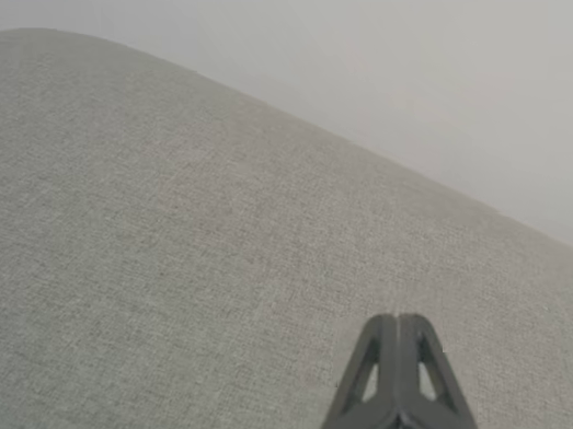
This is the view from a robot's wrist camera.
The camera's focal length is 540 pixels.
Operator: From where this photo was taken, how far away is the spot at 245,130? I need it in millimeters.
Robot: 428 mm from the camera.
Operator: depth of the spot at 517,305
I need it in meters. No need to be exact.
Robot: 0.33 m or so.
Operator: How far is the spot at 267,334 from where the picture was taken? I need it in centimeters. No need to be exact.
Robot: Depth: 25 cm.
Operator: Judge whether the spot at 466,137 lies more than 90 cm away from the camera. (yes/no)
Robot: No
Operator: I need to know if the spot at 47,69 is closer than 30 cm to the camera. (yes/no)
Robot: No
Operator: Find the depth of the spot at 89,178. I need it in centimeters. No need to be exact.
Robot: The depth is 32 cm.
